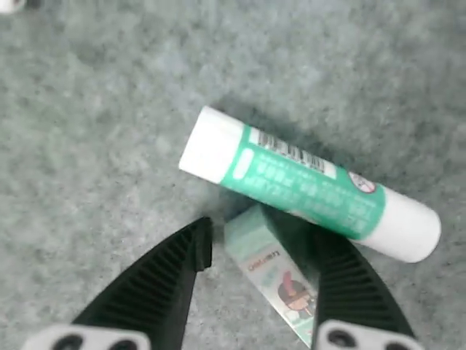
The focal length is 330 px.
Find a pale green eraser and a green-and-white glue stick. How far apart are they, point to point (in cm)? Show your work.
Pale green eraser: pixel (271, 275), depth ≈ 11.5 cm
Green-and-white glue stick: pixel (309, 183), depth ≈ 10.0 cm
Difference across the image ≈ 3.4 cm
Depth difference = 11.5 - 10.0 = 1.5 cm
Distance = √(difference across the image² + depth difference²) = √(3.4² + 1.5²) = 3.7 cm
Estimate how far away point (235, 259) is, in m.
0.113
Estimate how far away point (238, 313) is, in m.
0.138
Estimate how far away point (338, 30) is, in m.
0.104
